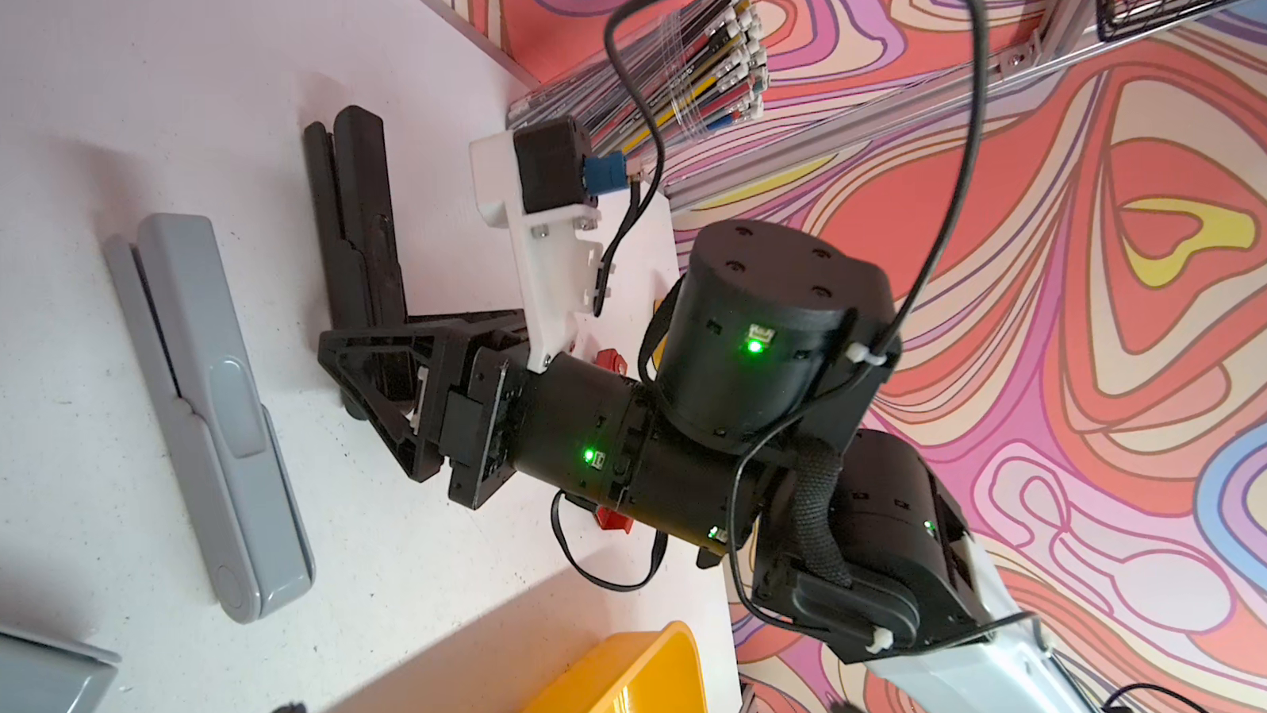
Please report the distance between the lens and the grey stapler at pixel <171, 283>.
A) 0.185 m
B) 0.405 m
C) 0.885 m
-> A
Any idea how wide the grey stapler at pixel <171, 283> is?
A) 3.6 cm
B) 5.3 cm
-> A
